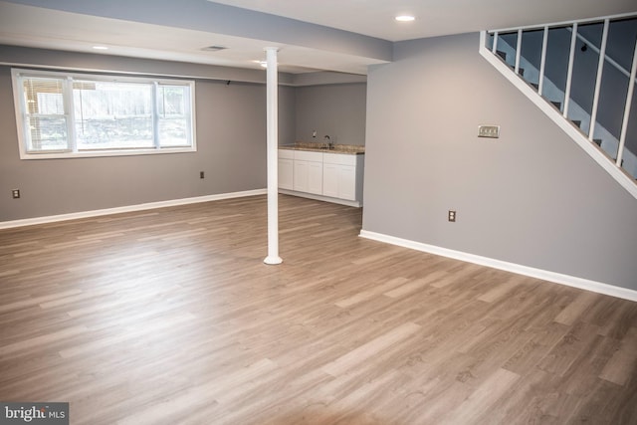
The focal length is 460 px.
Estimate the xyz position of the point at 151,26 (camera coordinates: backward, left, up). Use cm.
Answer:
(-343, 124, 138)

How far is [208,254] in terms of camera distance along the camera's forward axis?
4.96 meters

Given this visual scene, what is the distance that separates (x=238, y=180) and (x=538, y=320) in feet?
19.8

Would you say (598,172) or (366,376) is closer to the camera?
(366,376)

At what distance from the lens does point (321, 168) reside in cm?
789

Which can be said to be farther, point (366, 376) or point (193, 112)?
point (193, 112)

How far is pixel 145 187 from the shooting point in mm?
7234

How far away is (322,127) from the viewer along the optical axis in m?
8.71

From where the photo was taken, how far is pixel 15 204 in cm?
602

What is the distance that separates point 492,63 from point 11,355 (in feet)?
14.9

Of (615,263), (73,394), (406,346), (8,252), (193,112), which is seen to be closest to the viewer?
(73,394)

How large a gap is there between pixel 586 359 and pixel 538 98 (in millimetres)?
2410

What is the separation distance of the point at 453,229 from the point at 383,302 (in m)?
1.65

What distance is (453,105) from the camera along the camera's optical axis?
4.82m

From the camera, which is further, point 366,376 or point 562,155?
point 562,155

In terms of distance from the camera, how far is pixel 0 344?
2.94 meters

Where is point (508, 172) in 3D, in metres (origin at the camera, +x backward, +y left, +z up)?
(-4.51, -1.85, 0.39)

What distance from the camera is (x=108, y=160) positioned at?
268 inches

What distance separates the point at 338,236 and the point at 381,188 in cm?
81

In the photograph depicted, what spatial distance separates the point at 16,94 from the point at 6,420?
505 cm

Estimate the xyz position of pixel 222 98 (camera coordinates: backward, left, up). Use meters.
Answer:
(-8.00, 1.66, 1.98)

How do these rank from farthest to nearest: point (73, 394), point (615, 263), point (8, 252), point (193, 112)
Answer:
1. point (193, 112)
2. point (8, 252)
3. point (615, 263)
4. point (73, 394)

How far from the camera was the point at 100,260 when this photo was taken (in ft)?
15.4
